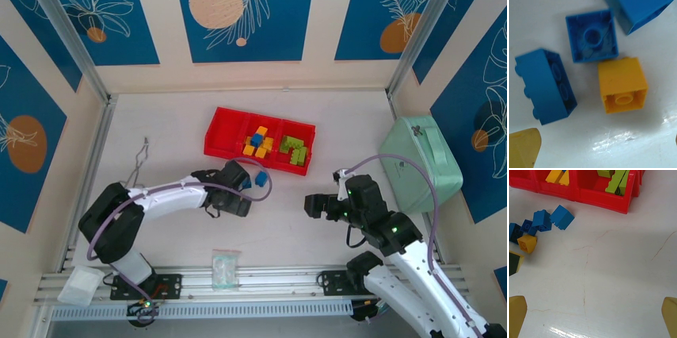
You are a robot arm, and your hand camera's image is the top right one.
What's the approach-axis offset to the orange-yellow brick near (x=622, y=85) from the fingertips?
0.5 in
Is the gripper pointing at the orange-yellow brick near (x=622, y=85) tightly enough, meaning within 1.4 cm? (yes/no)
No
